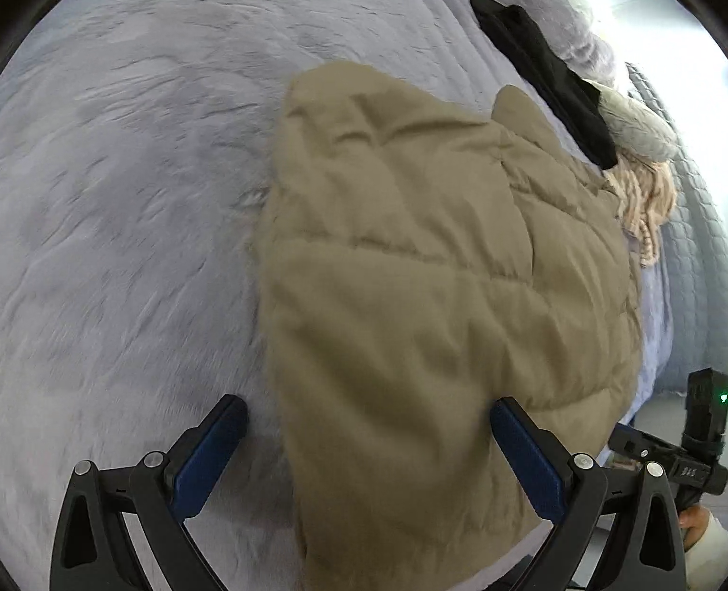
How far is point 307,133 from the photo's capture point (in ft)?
0.359

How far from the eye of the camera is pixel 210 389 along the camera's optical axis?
0.110 meters

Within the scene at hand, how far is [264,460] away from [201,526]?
54 millimetres

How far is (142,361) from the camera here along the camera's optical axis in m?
0.097

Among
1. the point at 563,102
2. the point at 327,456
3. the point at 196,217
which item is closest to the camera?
the point at 327,456

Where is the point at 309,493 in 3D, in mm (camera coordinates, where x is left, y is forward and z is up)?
(21, 90, -74)

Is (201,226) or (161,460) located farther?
(201,226)

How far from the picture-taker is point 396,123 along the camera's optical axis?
0.121 m

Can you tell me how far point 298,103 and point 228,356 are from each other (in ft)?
0.384

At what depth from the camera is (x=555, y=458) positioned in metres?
0.063

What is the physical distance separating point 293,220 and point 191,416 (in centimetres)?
9.4

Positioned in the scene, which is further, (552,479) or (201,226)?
(201,226)

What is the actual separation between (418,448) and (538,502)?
5.0 centimetres

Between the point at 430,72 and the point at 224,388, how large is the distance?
0.301 metres

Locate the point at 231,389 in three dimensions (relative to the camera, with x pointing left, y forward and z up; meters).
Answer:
(0.059, 0.115, -0.041)

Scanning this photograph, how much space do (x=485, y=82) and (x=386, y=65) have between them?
0.604 ft

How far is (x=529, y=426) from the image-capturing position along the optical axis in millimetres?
83

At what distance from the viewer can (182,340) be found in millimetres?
107

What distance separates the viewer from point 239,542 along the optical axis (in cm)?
10.1

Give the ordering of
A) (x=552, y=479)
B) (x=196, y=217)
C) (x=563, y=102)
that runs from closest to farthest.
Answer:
(x=552, y=479) → (x=196, y=217) → (x=563, y=102)

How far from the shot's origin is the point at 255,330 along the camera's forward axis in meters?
0.124

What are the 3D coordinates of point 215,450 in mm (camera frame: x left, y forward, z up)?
(52, 82, -53)
